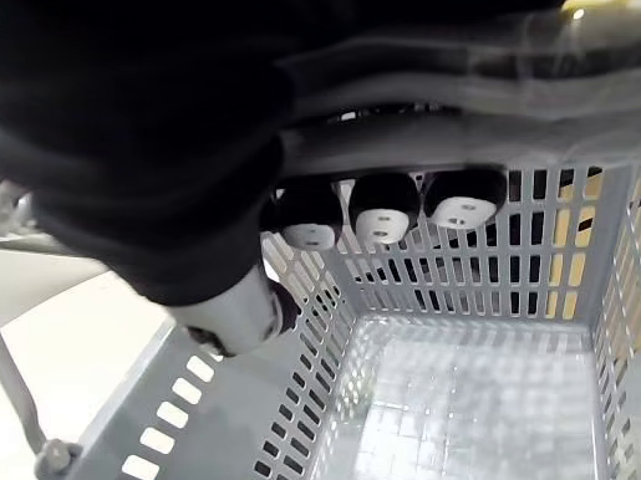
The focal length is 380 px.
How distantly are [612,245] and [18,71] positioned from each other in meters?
0.31

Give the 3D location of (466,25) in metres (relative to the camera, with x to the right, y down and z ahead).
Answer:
(0.023, -0.034, 0.061)

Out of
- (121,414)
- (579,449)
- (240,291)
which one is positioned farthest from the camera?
(579,449)

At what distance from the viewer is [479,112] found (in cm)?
6.7

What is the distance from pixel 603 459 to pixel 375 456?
0.15m

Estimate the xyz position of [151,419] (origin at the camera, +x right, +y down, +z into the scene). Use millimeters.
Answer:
(-80, 85, 174)

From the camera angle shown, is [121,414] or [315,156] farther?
[121,414]

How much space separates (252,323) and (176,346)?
11.9 centimetres

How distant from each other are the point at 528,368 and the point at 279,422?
198mm

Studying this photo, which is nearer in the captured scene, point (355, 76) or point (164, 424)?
point (355, 76)

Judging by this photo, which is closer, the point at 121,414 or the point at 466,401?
the point at 121,414

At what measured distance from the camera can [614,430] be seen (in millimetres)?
224

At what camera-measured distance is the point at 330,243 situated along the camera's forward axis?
9.9cm

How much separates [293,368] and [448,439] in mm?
132

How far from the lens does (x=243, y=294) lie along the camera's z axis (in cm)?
8.4

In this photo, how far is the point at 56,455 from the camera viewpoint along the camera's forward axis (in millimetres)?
139

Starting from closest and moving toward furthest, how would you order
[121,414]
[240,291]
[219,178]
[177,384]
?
[219,178] < [240,291] < [121,414] < [177,384]

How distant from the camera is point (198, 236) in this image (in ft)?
0.22

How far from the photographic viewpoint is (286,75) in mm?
64

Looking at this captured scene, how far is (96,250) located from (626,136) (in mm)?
92

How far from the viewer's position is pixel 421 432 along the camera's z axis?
297mm

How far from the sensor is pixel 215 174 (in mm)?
61

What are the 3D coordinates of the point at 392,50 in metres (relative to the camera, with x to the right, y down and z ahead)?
(0.012, -0.032, 0.063)
